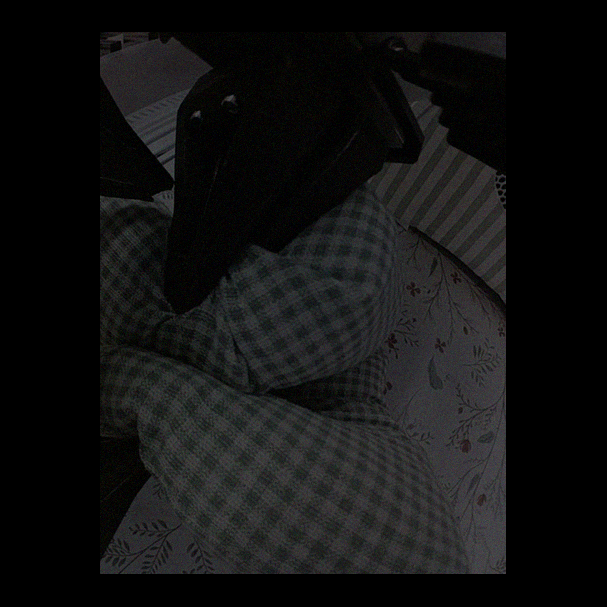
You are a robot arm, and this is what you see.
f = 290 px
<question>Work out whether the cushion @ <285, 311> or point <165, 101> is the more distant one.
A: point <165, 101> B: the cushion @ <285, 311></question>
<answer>A</answer>
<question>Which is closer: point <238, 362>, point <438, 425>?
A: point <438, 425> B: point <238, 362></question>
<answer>B</answer>
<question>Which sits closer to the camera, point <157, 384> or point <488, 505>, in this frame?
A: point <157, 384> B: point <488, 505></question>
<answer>A</answer>
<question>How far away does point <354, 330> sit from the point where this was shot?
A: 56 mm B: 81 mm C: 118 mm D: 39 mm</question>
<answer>B</answer>
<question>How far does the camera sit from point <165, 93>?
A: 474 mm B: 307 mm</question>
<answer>B</answer>
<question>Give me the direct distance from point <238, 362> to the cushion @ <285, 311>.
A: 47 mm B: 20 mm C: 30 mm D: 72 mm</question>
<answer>B</answer>
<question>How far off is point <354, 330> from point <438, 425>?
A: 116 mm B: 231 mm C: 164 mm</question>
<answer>C</answer>
